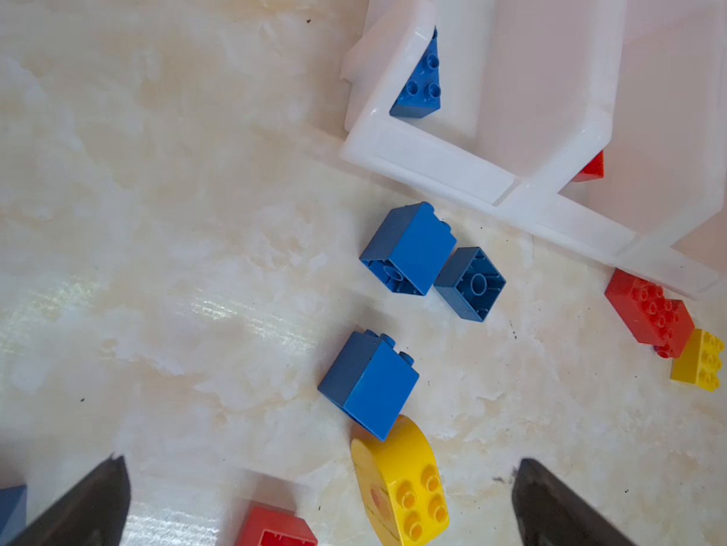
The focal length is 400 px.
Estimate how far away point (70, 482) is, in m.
0.174
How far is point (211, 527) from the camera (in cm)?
19.8
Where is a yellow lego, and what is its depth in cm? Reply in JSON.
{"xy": [396, 471], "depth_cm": 20.1}
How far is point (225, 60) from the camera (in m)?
0.207
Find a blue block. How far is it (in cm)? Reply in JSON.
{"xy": [369, 380], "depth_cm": 20.2}
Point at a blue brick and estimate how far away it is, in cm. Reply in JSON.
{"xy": [408, 249], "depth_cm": 21.4}
